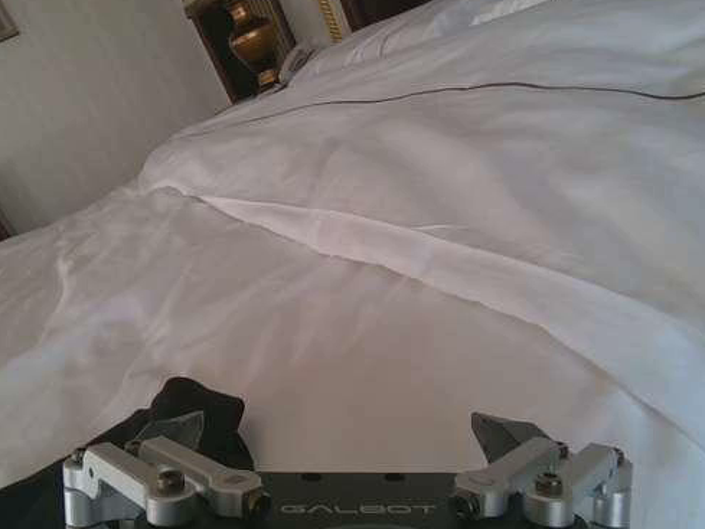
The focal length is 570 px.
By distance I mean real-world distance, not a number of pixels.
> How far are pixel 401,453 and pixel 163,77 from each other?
144.5 in.
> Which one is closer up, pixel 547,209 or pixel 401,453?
Pixel 401,453.
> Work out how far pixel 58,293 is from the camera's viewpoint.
28.1 in.
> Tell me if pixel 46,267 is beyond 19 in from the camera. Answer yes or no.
Yes.
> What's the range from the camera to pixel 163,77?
137.1 in.
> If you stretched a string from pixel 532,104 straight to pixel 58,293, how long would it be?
24.1 in.
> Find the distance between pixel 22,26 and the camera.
120.8 in.
